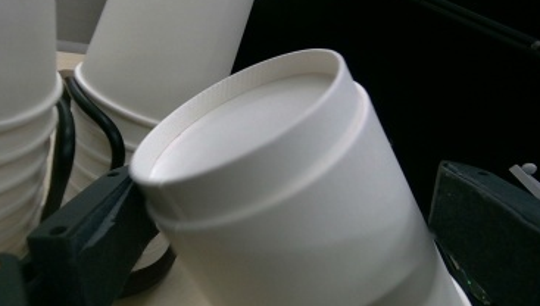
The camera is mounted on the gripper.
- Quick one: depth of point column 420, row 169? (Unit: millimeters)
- 1108 mm
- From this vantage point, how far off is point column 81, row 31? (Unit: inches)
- 60.3 in
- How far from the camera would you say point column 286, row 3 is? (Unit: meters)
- 1.263 m
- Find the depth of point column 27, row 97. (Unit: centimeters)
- 10.9 cm
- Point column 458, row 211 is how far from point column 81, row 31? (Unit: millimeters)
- 1850 mm
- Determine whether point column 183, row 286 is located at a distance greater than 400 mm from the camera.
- No
